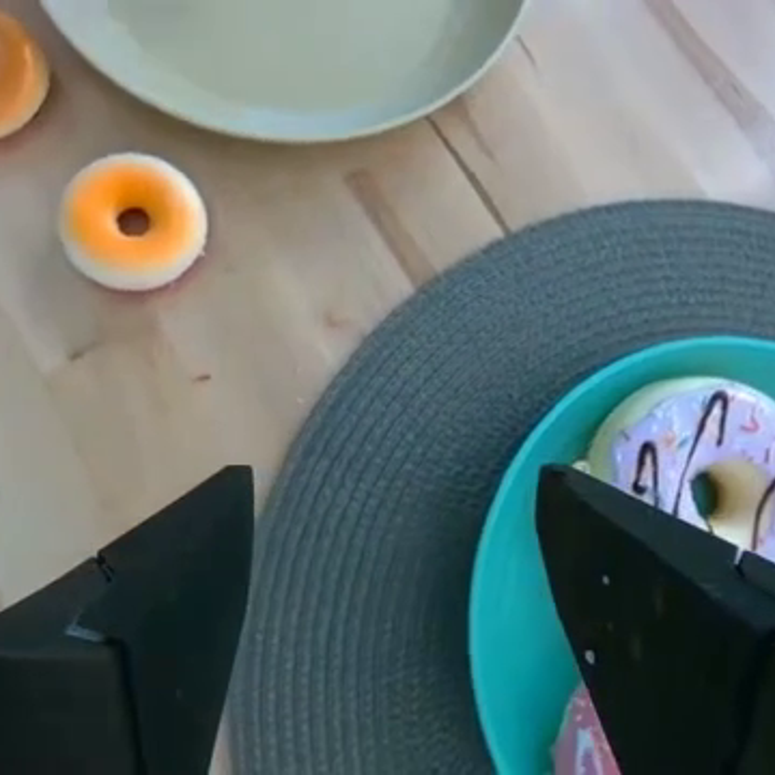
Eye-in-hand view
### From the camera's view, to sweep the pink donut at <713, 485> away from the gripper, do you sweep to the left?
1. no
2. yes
1.

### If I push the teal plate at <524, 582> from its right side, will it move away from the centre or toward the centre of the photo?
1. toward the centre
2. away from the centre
1.

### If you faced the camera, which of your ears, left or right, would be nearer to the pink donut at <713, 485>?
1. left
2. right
1.

